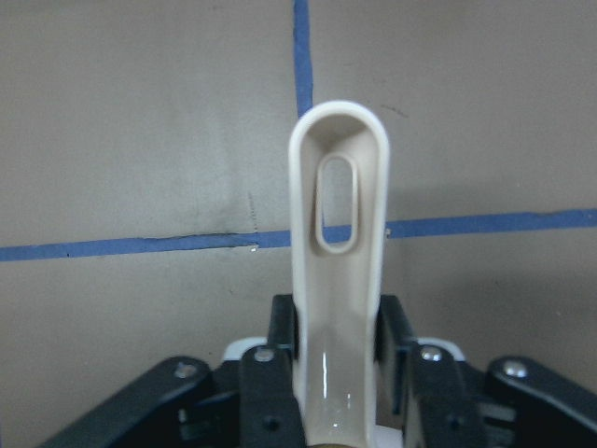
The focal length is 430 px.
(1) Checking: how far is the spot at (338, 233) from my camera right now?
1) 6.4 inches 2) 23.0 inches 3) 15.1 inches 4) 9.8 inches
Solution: 4
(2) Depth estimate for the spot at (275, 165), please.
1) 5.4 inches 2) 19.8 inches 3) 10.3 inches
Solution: 3
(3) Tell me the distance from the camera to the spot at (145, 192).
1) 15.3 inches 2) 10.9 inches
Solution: 2
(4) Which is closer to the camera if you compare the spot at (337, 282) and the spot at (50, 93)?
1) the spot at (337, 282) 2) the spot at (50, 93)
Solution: 1
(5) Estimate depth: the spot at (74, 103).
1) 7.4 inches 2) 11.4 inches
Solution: 2
